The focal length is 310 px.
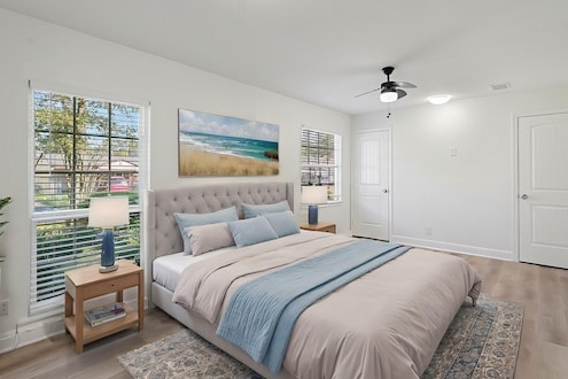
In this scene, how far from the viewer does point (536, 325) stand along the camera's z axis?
8.49 feet

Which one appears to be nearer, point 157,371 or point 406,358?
point 406,358

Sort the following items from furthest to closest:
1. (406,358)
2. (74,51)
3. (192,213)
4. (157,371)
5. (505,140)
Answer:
(505,140) > (192,213) > (74,51) > (157,371) > (406,358)

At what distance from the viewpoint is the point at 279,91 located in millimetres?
4382

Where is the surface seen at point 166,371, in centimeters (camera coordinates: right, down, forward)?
(-76, 119, 211)

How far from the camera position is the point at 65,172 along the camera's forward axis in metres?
2.66

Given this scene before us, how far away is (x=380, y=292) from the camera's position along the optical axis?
195 cm

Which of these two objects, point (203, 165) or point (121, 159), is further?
point (203, 165)

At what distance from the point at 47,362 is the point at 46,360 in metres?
0.04

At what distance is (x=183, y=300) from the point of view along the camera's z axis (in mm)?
2462

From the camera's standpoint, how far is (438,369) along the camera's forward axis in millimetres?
2047

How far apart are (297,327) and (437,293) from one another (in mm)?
1075

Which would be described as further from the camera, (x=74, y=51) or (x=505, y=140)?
(x=505, y=140)

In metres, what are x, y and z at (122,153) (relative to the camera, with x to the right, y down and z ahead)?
(-1.53, -0.35, 2.98)

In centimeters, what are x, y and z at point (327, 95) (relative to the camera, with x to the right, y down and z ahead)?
(66, -141, 458)

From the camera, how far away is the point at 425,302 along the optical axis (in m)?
1.93

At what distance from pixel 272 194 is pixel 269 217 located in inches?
27.2

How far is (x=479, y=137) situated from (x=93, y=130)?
16.4 feet

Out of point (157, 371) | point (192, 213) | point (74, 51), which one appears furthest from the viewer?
point (192, 213)

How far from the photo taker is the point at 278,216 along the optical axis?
373cm

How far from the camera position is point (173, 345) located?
242 centimetres

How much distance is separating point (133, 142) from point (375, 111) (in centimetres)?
425

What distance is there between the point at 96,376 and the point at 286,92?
12.2 feet
